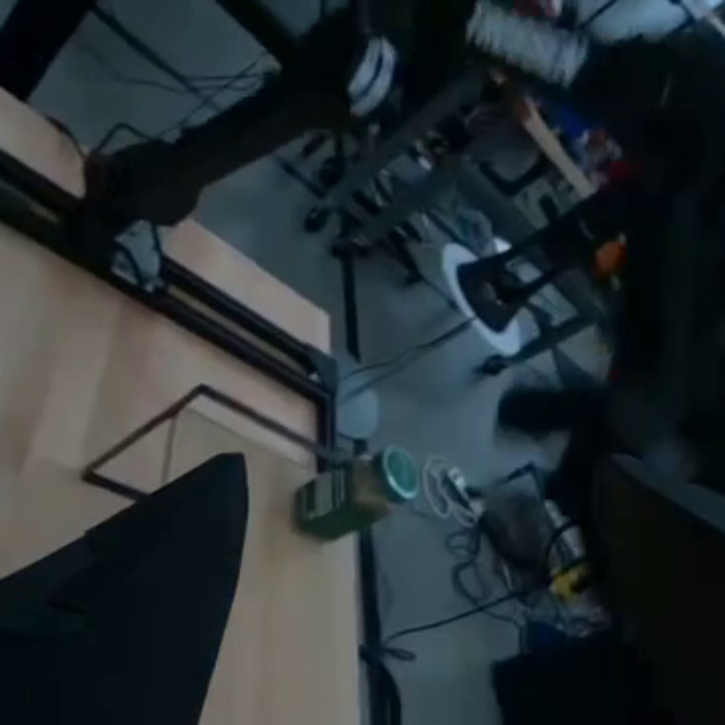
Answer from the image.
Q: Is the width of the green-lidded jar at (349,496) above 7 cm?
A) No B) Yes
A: A
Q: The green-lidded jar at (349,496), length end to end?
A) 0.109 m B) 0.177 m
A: A
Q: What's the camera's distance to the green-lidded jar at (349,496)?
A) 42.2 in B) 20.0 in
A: B
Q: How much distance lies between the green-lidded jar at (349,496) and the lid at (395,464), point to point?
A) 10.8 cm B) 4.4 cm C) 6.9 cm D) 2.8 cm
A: B
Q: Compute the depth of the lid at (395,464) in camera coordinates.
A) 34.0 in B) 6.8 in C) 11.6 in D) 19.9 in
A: D
